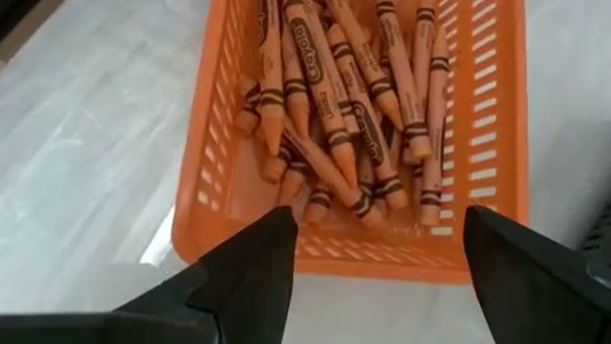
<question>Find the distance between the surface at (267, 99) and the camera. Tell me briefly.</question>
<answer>Looks like 167 millimeters.</answer>
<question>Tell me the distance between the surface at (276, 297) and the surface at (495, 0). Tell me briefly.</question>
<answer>Straight line: 152 millimeters.</answer>
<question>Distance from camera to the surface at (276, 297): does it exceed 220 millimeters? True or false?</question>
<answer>False.</answer>
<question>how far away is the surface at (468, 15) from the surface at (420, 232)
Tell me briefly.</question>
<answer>Looks like 99 millimeters.</answer>
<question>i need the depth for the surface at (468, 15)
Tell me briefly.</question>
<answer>185 millimeters from the camera.</answer>
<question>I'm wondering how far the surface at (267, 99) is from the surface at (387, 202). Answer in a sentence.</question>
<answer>It comes to 64 millimeters.</answer>
